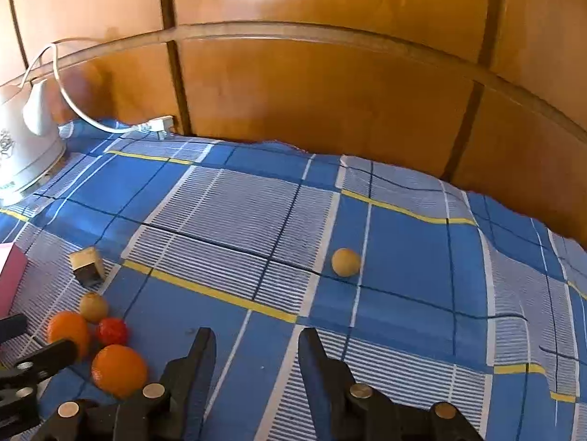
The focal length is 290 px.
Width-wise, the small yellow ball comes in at 1.0 inches.
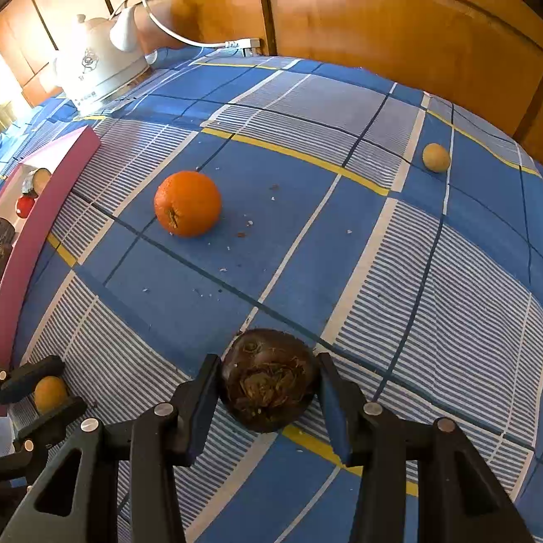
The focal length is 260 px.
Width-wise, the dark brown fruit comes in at 1.6 inches.
